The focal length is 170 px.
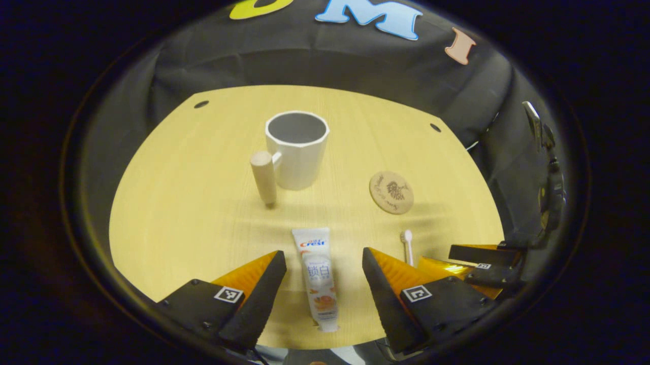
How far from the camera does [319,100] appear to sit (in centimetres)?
52.2

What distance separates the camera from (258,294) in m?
0.071

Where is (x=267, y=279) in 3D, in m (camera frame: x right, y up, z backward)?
(-0.043, -0.080, -0.094)

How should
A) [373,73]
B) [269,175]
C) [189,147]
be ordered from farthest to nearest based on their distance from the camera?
[373,73] → [189,147] → [269,175]

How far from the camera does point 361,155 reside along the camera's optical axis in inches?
14.38

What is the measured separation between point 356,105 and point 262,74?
462mm

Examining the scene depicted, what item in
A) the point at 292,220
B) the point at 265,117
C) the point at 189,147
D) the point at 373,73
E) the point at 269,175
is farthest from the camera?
the point at 373,73

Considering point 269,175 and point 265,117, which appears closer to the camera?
point 269,175

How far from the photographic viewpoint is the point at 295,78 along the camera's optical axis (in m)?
0.559

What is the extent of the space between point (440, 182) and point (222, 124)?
651 millimetres

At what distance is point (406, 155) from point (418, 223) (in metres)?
0.221

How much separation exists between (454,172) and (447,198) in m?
0.161

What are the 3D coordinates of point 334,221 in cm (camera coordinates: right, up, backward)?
(1.6, -7.0, -25.9)

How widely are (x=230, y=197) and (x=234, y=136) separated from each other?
8.00 inches

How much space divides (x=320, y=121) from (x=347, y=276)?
10.75 inches

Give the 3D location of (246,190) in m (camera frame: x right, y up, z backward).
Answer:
(-0.141, -0.013, -0.263)

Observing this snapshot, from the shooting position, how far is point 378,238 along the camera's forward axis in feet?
0.823

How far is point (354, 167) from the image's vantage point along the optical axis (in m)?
0.340

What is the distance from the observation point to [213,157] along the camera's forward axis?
29.5 cm

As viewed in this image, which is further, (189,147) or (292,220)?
(189,147)

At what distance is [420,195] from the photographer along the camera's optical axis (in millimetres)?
321

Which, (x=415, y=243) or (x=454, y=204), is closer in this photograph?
(x=415, y=243)

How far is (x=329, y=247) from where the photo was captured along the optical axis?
211 millimetres
